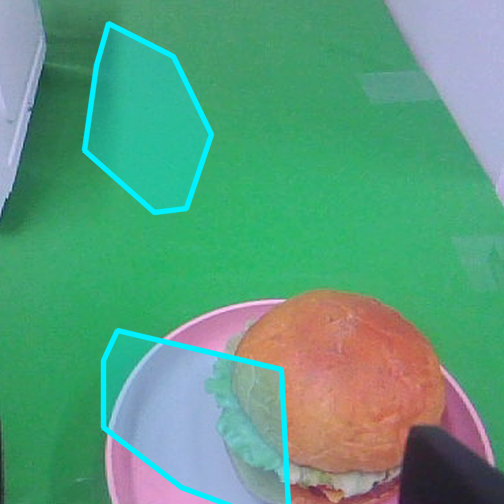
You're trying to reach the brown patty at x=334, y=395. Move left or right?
I'm going with right.
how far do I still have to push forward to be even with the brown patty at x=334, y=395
It's 172 millimetres.
